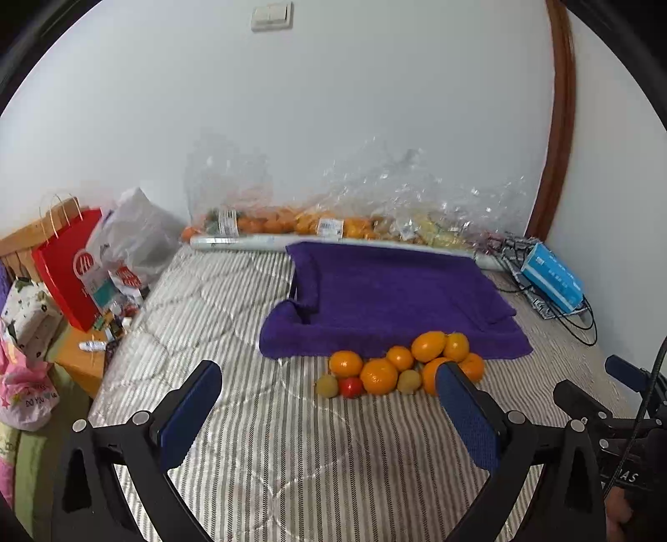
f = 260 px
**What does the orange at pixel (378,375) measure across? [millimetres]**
39 mm

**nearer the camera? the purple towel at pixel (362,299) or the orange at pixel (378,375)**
the orange

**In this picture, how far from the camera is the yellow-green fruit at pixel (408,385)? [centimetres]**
26 cm

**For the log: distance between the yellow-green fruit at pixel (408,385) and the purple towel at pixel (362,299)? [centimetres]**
16 cm

